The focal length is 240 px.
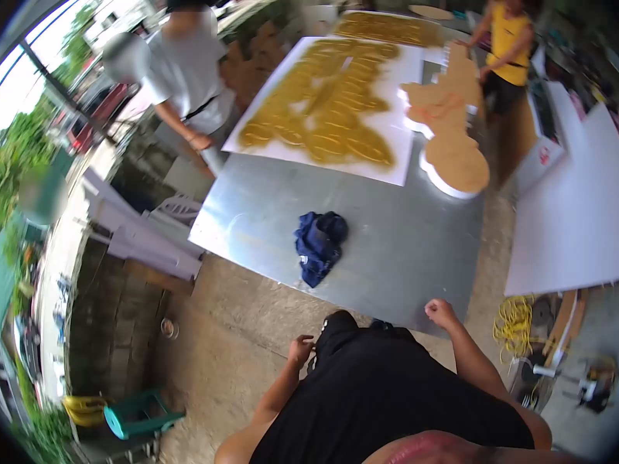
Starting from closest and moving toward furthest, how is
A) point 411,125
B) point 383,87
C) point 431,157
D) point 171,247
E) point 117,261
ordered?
point 431,157 < point 411,125 < point 383,87 < point 117,261 < point 171,247

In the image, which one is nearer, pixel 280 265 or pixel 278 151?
pixel 280 265

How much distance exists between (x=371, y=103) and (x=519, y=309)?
6.007ft

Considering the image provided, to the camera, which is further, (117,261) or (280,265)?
(117,261)

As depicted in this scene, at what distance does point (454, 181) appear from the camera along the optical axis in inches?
30.15

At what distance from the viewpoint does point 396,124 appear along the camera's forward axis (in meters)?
0.990

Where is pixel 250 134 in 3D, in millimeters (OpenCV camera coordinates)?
(-316, -513, 1153)

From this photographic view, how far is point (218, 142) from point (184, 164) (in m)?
0.585

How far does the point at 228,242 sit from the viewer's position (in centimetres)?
98.5

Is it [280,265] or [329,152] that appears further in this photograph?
[329,152]

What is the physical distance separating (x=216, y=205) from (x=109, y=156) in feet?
3.200

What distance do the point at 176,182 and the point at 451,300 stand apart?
1.815 meters

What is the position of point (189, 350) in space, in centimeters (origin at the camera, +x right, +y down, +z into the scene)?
(-100.8, 98.4, 161.7)

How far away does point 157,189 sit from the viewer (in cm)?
140.4

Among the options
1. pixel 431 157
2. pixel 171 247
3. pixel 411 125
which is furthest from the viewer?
pixel 171 247

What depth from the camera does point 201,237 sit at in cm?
100.5

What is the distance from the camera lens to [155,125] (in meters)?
1.261

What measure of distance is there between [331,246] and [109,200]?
136.6 cm

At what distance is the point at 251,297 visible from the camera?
1.669 m

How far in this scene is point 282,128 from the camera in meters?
1.119

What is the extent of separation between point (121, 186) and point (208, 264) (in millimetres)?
973

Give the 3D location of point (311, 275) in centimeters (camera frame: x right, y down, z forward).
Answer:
(0.8, 15.6, 83.6)

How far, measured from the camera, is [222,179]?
1.117 metres
